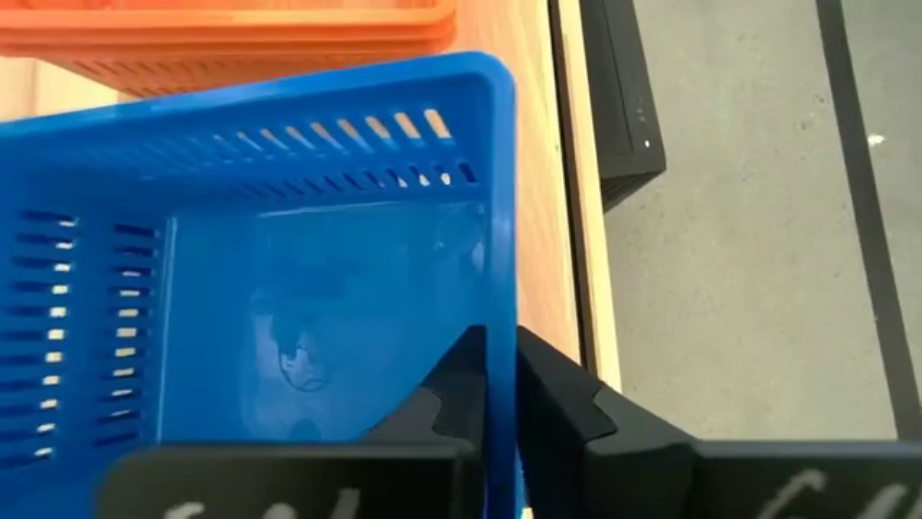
To line up with the orange basket at (159, 48), the gripper should sidestep left.
Best lateral move for the gripper to clear the blue basket at (257, 228): right.
Vertical direction of the blue basket at (257, 228) from the orange basket at (159, 48) in the frame: down
